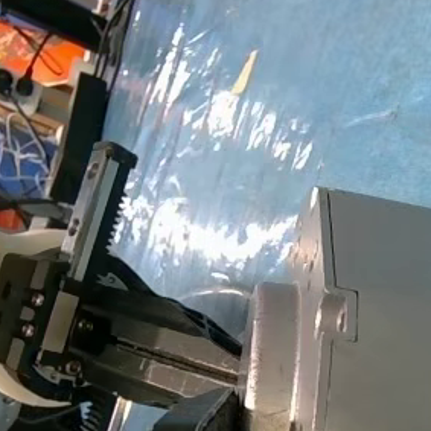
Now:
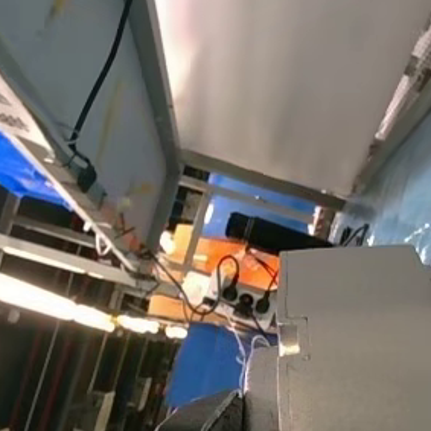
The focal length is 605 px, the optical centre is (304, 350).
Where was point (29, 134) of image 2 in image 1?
out of view
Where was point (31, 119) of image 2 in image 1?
out of view
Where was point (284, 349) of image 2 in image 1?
moved
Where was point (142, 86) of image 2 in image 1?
out of view
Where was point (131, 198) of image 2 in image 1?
out of view
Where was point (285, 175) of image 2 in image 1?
out of view
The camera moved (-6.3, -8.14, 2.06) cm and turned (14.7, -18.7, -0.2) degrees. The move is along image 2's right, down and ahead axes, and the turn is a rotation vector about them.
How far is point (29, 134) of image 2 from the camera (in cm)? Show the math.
Match in image 1: out of view, so can't triangulate
Estimated depth ≈ 54.4 cm
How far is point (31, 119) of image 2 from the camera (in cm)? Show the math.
Match in image 1: out of view, so can't triangulate
Estimated depth ≈ 50.9 cm
